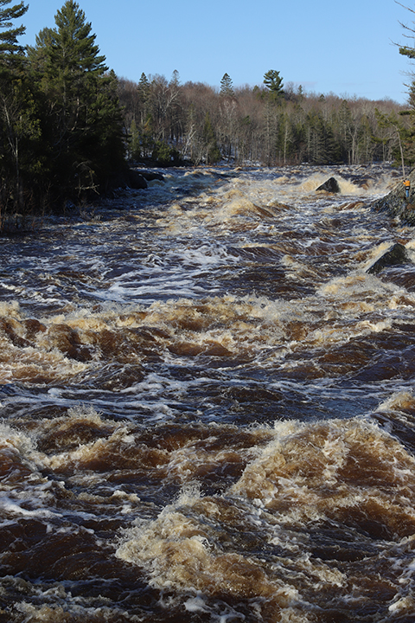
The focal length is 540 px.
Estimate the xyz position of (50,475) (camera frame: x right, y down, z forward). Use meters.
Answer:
(-1.48, 1.55, 5.06)

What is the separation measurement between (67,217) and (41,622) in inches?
882

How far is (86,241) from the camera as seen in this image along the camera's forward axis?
19.1 meters

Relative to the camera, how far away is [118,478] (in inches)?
201

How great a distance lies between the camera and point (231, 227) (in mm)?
21672

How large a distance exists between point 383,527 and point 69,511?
8.52ft

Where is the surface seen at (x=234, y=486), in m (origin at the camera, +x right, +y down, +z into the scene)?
(0.25, 1.59, 4.87)

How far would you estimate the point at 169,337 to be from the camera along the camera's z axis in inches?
358

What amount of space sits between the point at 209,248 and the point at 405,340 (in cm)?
966

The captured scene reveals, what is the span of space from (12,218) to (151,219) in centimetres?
649

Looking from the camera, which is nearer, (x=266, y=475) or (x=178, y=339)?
(x=266, y=475)

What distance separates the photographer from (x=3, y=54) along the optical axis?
24.0 metres

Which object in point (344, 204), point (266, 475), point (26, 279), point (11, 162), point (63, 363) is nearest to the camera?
point (266, 475)

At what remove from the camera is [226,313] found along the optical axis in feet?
33.4

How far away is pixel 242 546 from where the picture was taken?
407 centimetres

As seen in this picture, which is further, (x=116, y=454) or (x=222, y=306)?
(x=222, y=306)

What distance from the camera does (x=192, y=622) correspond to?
3.38 m

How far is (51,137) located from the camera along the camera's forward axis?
2378 cm

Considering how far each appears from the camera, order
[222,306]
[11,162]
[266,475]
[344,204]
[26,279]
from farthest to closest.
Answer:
[344,204], [11,162], [26,279], [222,306], [266,475]

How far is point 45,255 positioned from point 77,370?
31.5 ft

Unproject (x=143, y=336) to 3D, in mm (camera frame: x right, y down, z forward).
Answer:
(-1082, 414, 8992)

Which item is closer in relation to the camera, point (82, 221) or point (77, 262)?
point (77, 262)

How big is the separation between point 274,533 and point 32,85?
2346 cm
